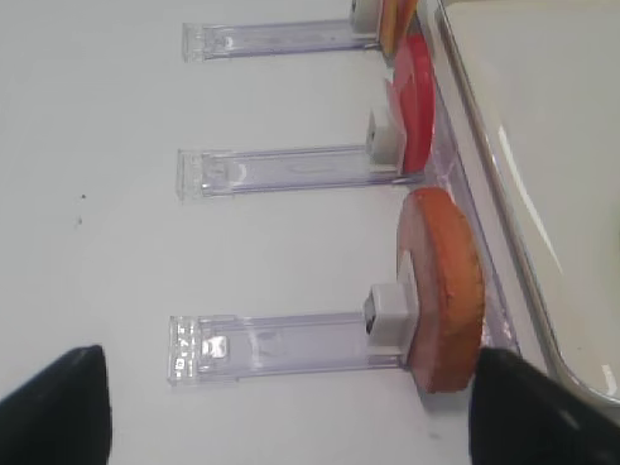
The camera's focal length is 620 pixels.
- What depth would a depth sensor at the camera report for the spot at <466, 295>?
(A) 975 millimeters (B) 498 millimeters (C) 254 millimeters
- (C) 254 millimeters
- How far does the camera sit from the spot at <0, 87>?
(A) 1799 millimeters (B) 908 millimeters (C) 3564 millimeters (D) 458 millimeters
- (D) 458 millimeters
- What's the distance from my viewpoint to the spot at <512, 58>?
(A) 476 millimeters (B) 254 millimeters (C) 136 millimeters
- (A) 476 millimeters
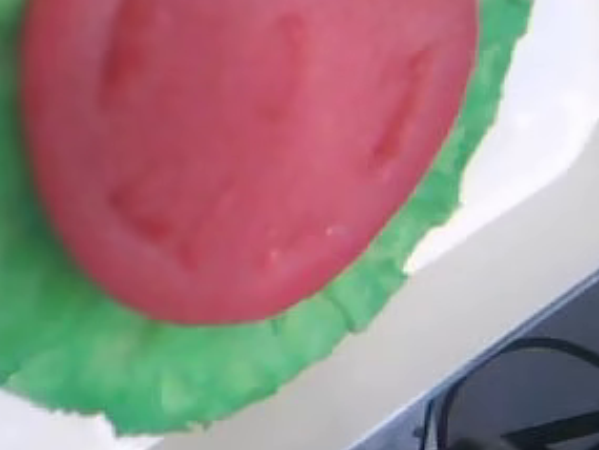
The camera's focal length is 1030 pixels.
- What depth would a depth sensor at the camera report for the spot at <106, 270>?
(A) 297 millimeters (B) 144 millimeters
- (B) 144 millimeters
- How far does the camera sit from the spot at <320, 34>?
(A) 271 millimeters (B) 151 millimeters (C) 484 millimeters
- (B) 151 millimeters
- What's the distance from my viewpoint to the spot at <383, 156>?
(A) 87 millimeters (B) 121 millimeters (C) 239 millimeters (D) 170 millimeters
- (D) 170 millimeters
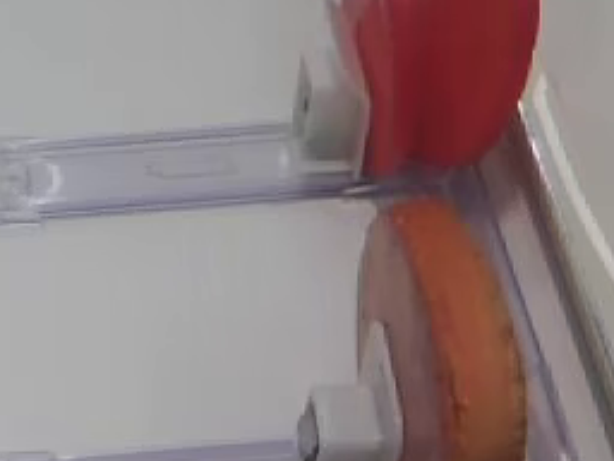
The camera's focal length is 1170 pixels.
- What depth would a depth sensor at the camera report for the spot at <329, 320>?
(A) 173 millimeters (B) 826 millimeters (C) 1805 millimeters (D) 378 millimeters
- (D) 378 millimeters
- How far does the camera sit from the spot at <356, 339>?
(A) 623 millimeters (B) 374 millimeters
- (B) 374 millimeters
- What's the distance from my viewpoint to the spot at <447, 339>?
(A) 386 millimeters (B) 833 millimeters (C) 567 millimeters (D) 263 millimeters
- (D) 263 millimeters
